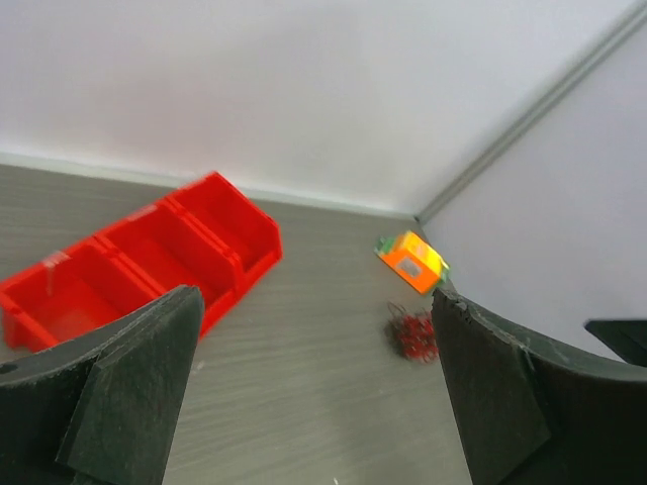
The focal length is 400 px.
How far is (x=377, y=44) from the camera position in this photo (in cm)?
63.8

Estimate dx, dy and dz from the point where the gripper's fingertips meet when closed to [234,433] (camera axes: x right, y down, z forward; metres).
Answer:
(-0.110, 0.220, 0.347)

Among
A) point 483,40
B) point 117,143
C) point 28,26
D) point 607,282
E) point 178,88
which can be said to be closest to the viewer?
point 28,26

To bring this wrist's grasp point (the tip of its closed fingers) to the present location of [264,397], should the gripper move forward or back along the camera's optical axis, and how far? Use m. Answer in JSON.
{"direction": "forward", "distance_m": 0.397}

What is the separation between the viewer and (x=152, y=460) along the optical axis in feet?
0.345

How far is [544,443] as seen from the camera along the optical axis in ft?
0.244

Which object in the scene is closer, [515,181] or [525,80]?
[525,80]

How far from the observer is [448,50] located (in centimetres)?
69.4

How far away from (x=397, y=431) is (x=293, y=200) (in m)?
0.486

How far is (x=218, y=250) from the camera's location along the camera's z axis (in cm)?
56.0

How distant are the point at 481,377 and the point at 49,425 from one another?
0.095 m

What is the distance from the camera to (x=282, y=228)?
30.61 inches

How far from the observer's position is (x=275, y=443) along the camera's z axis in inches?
20.35

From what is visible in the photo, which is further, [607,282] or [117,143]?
[607,282]

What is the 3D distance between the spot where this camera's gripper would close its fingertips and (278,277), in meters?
0.552

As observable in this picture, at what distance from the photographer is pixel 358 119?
761 mm

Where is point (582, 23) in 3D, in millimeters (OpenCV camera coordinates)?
(492, -421, 747)

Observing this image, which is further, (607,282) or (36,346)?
(607,282)

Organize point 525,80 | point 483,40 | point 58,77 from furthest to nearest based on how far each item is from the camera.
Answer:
point 525,80
point 483,40
point 58,77

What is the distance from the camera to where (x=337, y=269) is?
79.2 cm

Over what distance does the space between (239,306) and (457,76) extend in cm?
58.5

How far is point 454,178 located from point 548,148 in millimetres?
233

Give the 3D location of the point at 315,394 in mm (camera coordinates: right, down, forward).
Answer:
(-13, 225, 593)

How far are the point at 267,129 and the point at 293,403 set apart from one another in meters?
0.456

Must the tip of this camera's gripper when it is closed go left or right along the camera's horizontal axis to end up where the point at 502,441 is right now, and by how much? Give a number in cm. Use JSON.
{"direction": "right", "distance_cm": 4.5}

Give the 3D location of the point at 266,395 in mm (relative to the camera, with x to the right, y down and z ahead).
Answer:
(-81, 210, 550)

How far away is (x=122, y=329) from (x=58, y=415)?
3.0cm
